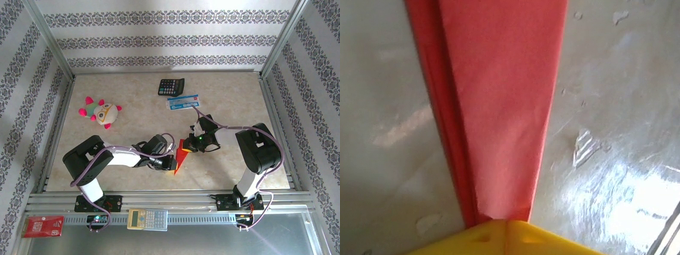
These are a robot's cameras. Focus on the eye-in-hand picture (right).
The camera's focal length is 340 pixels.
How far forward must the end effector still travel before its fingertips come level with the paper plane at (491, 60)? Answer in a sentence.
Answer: Along the tool axis, the paper plane at (491, 60) sits beyond the tool tip by 0.008 meters.
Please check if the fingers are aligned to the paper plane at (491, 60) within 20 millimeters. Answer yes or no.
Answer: no
